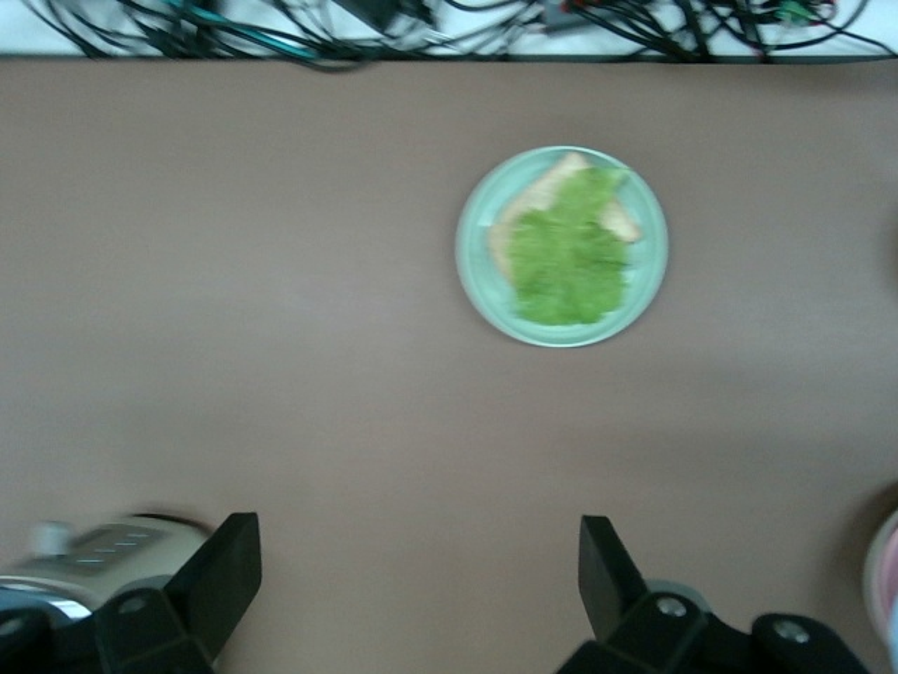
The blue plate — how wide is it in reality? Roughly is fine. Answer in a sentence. The true width of the blue plate is 205 mm.
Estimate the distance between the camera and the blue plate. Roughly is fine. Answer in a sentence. In camera coordinates, the blue plate has a depth of 551 mm.
